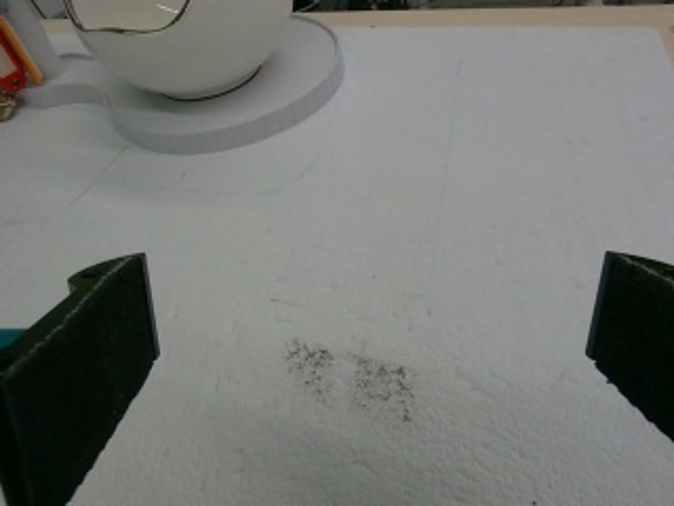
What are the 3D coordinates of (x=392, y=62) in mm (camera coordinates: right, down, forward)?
(39, -133, 320)

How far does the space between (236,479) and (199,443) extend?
20 mm

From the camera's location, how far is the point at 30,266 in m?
0.226

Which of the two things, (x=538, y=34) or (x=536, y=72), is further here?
(x=538, y=34)

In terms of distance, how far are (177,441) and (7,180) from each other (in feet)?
0.735

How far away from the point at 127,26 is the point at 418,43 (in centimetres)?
20.0

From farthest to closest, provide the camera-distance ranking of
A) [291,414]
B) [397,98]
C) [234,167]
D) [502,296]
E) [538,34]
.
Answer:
[538,34] > [397,98] > [234,167] > [502,296] > [291,414]

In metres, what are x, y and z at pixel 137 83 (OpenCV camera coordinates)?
(-0.120, -0.103, 0.271)

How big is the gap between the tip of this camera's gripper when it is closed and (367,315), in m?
0.077

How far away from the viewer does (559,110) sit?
0.262 m

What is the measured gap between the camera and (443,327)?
0.588 feet

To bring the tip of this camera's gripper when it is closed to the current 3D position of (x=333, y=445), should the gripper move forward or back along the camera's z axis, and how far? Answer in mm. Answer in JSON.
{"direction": "forward", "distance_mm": 41}

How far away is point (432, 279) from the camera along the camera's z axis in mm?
195

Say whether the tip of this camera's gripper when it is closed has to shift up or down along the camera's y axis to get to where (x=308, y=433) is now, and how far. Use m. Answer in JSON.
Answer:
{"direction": "down", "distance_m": 0.056}

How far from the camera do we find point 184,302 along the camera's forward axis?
0.201 m

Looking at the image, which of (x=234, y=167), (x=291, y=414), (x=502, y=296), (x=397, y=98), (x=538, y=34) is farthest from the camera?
(x=538, y=34)

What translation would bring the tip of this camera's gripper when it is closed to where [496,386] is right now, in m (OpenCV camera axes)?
(0.050, 0.040, 0.049)

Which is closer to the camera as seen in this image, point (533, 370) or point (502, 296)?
point (533, 370)

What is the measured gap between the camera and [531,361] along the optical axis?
16.6cm

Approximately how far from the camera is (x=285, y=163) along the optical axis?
259 millimetres

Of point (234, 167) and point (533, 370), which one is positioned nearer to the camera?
point (533, 370)

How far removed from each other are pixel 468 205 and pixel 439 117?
0.250 feet

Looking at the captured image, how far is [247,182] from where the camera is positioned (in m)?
0.251

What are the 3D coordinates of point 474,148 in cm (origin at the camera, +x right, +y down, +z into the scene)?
(7.4, -5.6, 24.8)

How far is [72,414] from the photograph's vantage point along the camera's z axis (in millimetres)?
64

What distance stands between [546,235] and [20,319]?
0.240 metres

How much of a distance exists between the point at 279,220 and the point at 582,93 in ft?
0.633
